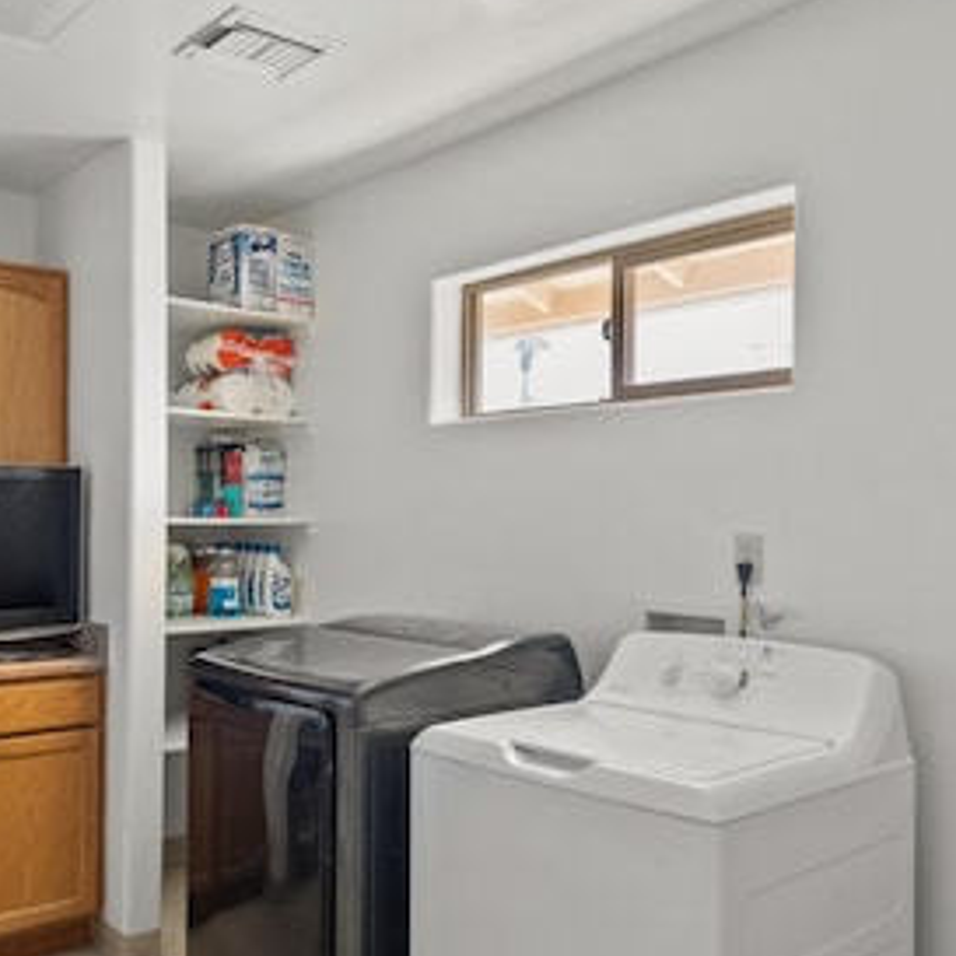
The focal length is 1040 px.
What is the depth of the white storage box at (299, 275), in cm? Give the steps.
Endpoints: (296, 233), (296, 315)
True span: about 28.4 cm
Span in pixels = 315 - 233 = 82 px
Distance = focal length * true span / span in pixels = 1040 * 28.4 / 82 = 360.2 cm
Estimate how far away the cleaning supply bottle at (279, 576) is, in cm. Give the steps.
Endpoints: (278, 546), (280, 615)
True span: about 24.5 cm
Span in pixels = sqrt((280 - 278)^2 + (615 - 546)^2) = 69 px
Distance = focal length * true span / span in pixels = 1040 * 24.5 / 69 = 369.3 cm
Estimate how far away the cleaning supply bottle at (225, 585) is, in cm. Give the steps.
Endpoints: (223, 545), (223, 618)
True span: about 25.7 cm
Span in pixels = 618 - 545 = 73 px
Distance = focal length * true span / span in pixels = 1040 * 25.7 / 73 = 366.1 cm
